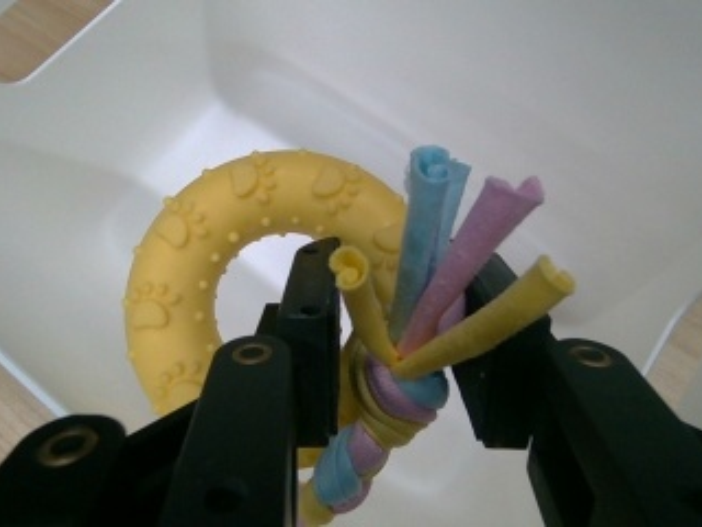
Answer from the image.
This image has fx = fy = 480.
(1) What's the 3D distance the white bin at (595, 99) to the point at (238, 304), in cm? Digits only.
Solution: 18.8
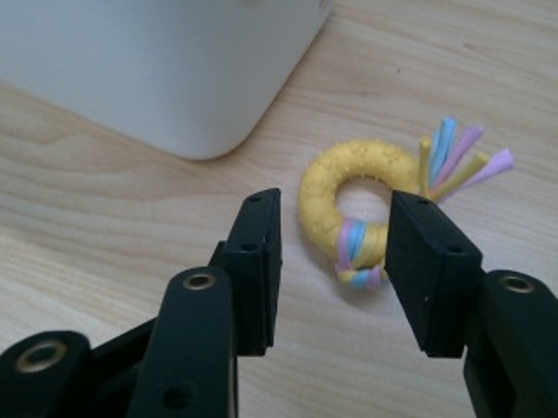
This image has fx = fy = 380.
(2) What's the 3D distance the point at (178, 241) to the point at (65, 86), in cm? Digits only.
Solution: 9.4
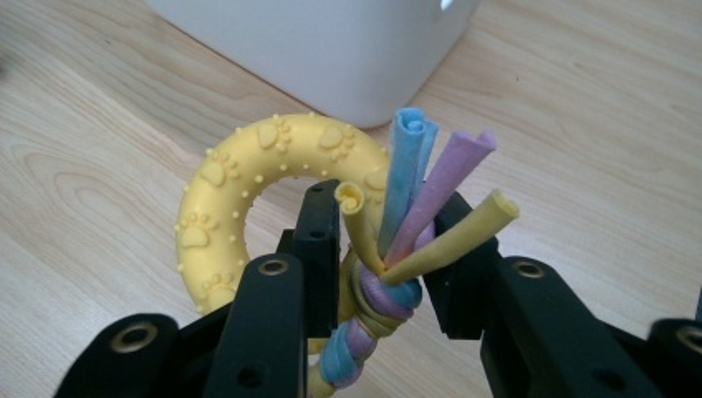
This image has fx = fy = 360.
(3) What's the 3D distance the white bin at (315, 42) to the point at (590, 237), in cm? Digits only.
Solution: 21.1
